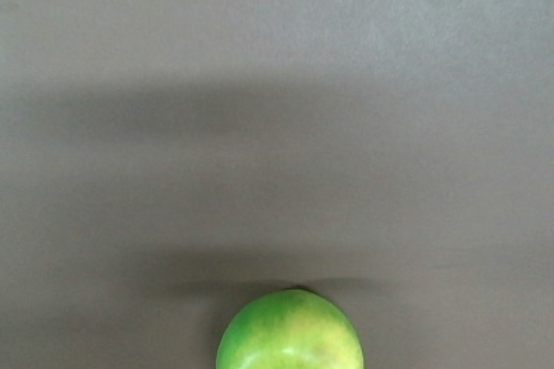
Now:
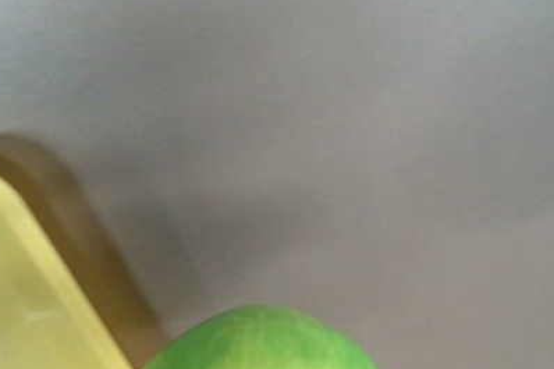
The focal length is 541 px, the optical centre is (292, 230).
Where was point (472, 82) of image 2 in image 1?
[26, 255]
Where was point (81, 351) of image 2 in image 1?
out of view
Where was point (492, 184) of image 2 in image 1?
[44, 344]
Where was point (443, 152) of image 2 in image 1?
[3, 305]
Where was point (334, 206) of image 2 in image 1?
out of view
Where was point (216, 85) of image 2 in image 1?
out of view
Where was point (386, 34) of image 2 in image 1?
out of view
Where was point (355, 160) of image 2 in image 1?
out of view
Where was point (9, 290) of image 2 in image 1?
out of view
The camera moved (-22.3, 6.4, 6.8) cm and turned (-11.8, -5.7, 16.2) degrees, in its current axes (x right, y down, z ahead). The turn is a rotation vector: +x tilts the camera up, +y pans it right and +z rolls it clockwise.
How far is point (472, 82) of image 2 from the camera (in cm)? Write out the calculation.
Match in image 1: (26, 255)
Lens distortion: small
With the camera's turn undone = (26, 255) rotated by (11.8, 5.7, -16.2) degrees = (91, 209)
Parallax in x = 91 - 472 = -381 px
Pixels from centre = 91 - 292 = -201 px
Depth = (focal length * move right - pixels from centre * move ahead) / parallax = (541 * (-22.3) - (-201) * 6.8) / (-381) = (-12064.3 - (-1366.8)) / (-381) = -10697.5 / (-381) = 28.1 cm
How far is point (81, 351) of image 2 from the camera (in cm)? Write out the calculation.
Match in image 1: out of view, so can't triangulate
Depth by eye: about 37.0 cm
